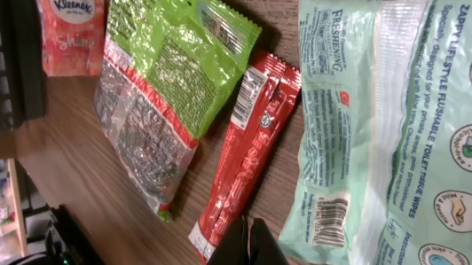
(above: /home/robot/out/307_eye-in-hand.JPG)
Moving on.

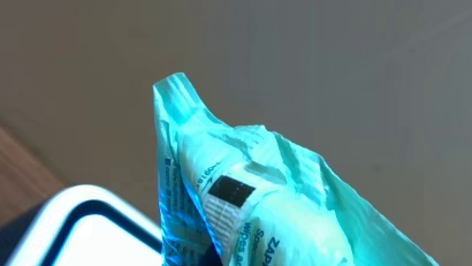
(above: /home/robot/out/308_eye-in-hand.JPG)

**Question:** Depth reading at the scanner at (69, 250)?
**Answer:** 6.4 inches

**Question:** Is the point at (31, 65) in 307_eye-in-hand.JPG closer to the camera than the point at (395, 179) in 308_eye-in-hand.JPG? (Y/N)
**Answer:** N

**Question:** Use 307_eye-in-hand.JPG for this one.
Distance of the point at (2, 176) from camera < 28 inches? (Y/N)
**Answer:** N

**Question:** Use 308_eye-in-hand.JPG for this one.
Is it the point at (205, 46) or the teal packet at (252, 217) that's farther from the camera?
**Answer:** The point at (205, 46)

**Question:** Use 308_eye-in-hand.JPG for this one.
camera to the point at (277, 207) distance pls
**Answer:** 3.0 inches

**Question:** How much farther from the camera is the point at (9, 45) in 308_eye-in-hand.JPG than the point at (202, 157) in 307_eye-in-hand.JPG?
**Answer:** 1.7 inches

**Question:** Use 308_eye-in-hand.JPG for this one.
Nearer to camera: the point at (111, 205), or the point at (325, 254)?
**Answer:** The point at (325, 254)

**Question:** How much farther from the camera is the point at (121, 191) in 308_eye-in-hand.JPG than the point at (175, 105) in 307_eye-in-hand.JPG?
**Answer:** 4.3 inches

